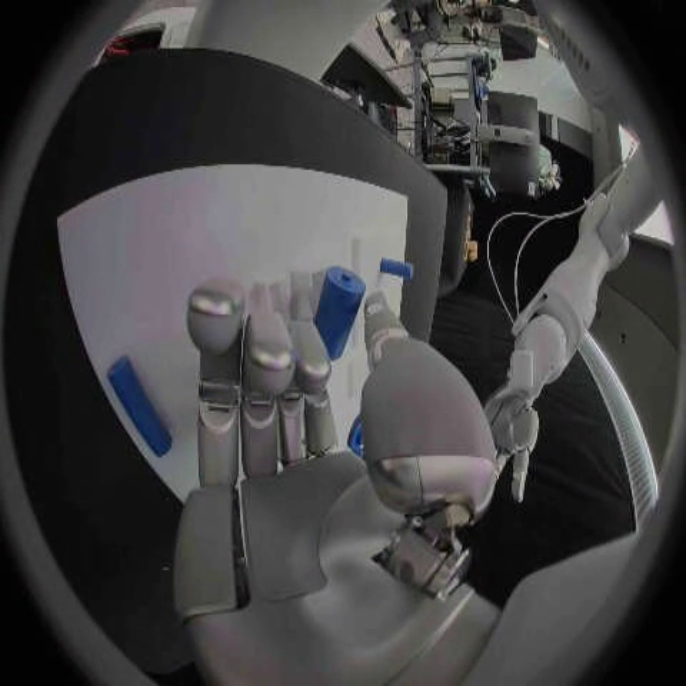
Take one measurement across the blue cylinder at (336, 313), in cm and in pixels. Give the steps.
Actual size ≈ 3.2 cm
Endpoints: (317, 307), (355, 320)
Size in the image = √((355 − 317)² + (320 − 307)²) = 40 px
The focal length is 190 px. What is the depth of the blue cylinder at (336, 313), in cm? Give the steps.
Depth = focal length × actual size ÷ size in the image = 190 × 3.2 ÷ 40 = 15.2 cm
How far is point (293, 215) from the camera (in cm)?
13.3
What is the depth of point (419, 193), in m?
0.32
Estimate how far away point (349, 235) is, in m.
0.19
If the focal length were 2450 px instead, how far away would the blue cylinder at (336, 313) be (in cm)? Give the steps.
Depth = focal length × actual size ÷ size in the image = 2450 × 3.2 ÷ 40 = 196.0 cm
